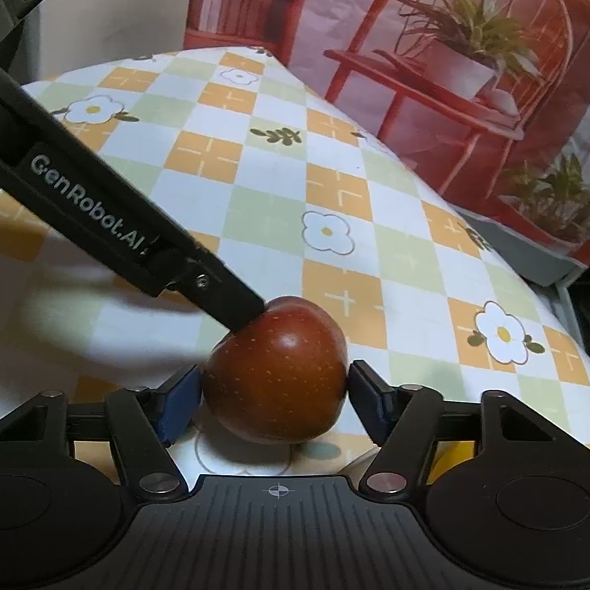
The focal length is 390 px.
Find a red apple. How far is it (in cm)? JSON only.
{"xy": [275, 376], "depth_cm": 12.2}
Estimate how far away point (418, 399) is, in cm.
9.0
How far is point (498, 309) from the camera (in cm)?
26.9
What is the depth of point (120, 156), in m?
0.27
